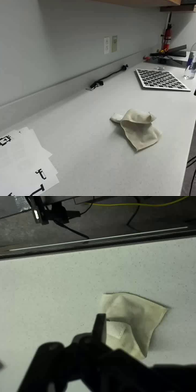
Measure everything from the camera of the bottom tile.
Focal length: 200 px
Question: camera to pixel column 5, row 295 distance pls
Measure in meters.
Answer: 0.525 meters

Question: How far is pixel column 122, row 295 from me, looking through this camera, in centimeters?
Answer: 43.4 centimeters

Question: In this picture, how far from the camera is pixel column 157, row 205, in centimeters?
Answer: 106.6 centimeters

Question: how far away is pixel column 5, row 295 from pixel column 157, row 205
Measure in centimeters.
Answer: 91.3 centimeters

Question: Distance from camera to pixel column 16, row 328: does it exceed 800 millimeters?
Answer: no

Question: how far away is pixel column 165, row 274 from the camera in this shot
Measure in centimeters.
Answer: 39.7 centimeters

